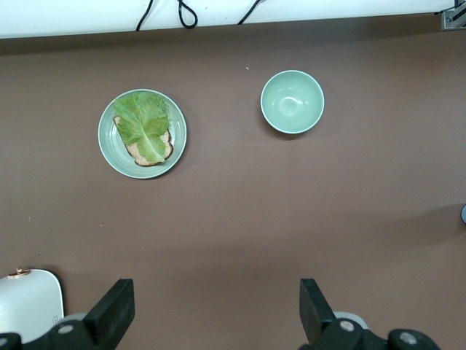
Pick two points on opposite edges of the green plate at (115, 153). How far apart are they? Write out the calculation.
Real span ≈ 19.9 cm
Opposite edges: (97, 133), (186, 133)
Span in pixels = 186 - 97 = 89 px
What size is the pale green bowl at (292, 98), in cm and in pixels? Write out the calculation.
Real span ≈ 13.4 cm
Opposite edges: (269, 124), (314, 79)
Span in pixels = √((314 - 269)² + (124 - 79)²) = 64 px
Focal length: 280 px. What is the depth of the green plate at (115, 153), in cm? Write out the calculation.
Distance = focal length × real span / span in pixels = 280 × 19.9 / 89 = 62.6 cm
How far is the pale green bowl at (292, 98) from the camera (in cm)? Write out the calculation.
Distance = focal length × real span / span in pixels = 280 × 13.4 / 64 = 58.6 cm
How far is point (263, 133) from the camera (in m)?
0.648
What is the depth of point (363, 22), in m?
0.647
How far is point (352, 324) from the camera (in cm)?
10.3
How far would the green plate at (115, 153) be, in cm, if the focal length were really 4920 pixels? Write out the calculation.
Distance = focal length × real span / span in pixels = 4920 × 19.9 / 89 = 1100.1 cm
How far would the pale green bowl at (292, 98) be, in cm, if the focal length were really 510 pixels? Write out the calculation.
Distance = focal length × real span / span in pixels = 510 × 13.4 / 64 = 106.8 cm
